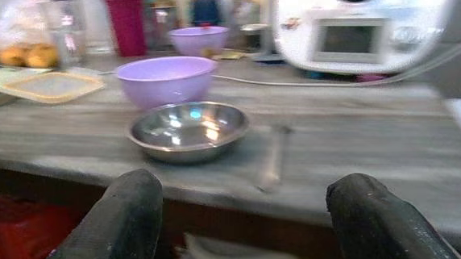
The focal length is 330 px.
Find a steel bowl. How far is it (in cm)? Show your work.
Location: (189, 129)
Edges: (128, 132), (246, 132)
Size in the image = 246 - 128 = 118 px
Actual size ≈ 12.7 cm
Distance from the camera = focal length × actual size / size in the image = 330 × 12.7 / 118 = 35.5 cm
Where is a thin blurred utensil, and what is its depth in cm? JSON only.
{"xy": [273, 160], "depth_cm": 32.8}
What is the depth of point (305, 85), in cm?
55.0
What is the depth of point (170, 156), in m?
0.321
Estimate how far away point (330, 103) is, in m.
0.467
